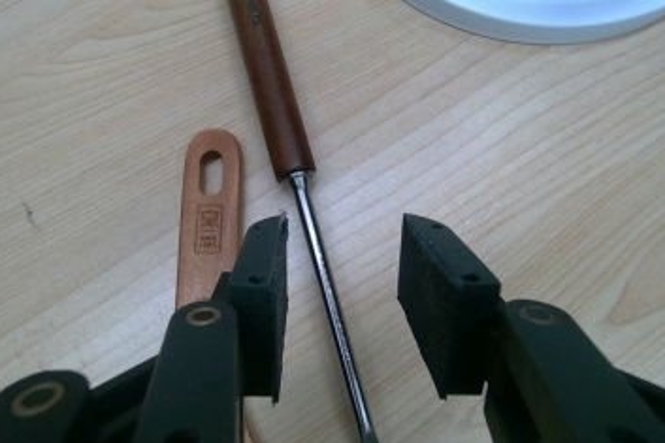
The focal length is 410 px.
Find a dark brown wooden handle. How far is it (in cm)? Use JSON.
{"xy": [270, 78], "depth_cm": 17.1}
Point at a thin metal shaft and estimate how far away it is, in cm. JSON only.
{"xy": [296, 180], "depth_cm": 16.6}
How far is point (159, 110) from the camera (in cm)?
18.8
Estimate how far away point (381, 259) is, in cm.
17.2
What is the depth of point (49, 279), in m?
0.175
